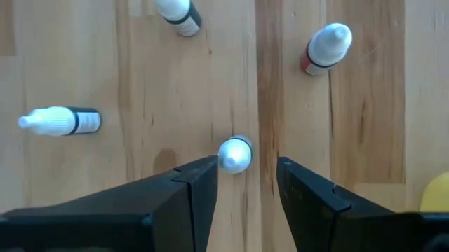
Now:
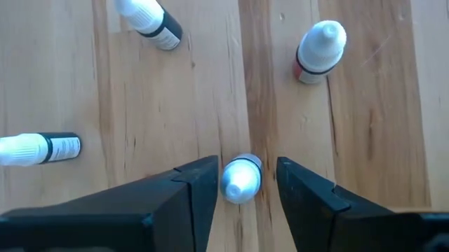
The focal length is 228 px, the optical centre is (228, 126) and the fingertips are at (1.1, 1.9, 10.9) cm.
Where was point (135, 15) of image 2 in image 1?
[168, 4]
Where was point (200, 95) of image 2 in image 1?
[215, 80]
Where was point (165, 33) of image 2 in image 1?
[189, 21]
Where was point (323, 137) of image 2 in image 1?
[322, 122]
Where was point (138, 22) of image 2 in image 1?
[168, 11]
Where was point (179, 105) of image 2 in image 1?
[195, 88]
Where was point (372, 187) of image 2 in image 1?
[359, 166]
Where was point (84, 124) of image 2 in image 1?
[104, 101]
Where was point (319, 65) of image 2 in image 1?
[326, 60]
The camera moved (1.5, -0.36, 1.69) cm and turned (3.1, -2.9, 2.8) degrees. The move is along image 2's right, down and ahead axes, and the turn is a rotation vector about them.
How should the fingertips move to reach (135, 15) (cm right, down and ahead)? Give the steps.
Same point in image 1: (168, 4)
Lens distortion: small
Without the rotation = (168, 4) rotated by (-3.1, 2.9, -2.8) degrees = (176, 23)
Parallax in x = 176 - 135 = 41 px
Pixels from centre = 176 - 228 = -52 px
Depth = (focal length * move right - pixels from centre * move ahead) / parallax = (228 * 1.5 - (-52) * 1.69) / 41 = (342 - (-87.88)) / 41 = 429.88 / 41 = 10.5 cm
Right of the camera = (x - centre x) * depth / focal length = (135 - 228) * 10.5 / 228 = -4.3 cm
Down from the camera = (y - centre y) * depth / focal length = (15 - 126) * 10.5 / 228 = -5.1 cm
From the fingertips = (right, down, depth) - fingertips = (-4.3, -5.1, 10.5) - (1.1, 1.9, 10.9) = (-5.4, -7.0, -0.4) cm
Would closing now pinch that exact spot? no
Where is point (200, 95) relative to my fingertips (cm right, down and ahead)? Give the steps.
Same point in image 1: (215, 80)
Lens distortion: small
Without the rotation = (215, 80) rotated by (-3.1, 2.9, -2.8) degrees = (225, 93)
Parallax in x = 225 - 200 = 25 px
Pixels from centre = 225 - 228 = -3 px
Depth = (focal length * move right - pixels from centre * move ahead) / parallax = (228 * 1.5 - (-3) * 1.69) / 25 = (342 - (-5.07)) / 25 = 347.07 / 25 = 13.9 cm
Right of the camera = (x - centre x) * depth / focal length = (200 - 228) * 13.9 / 228 = -1.7 cm
Down from the camera = (y - centre y) * depth / focal length = (95 - 126) * 13.9 / 228 = -1.9 cm
From the fingertips = (right, down, depth) - fingertips = (-1.7, -1.9, 13.9) - (1.1, 1.9, 10.9) = (-2.8, -3.8, 3.0) cm
Would closing now pinch that exact spot? no
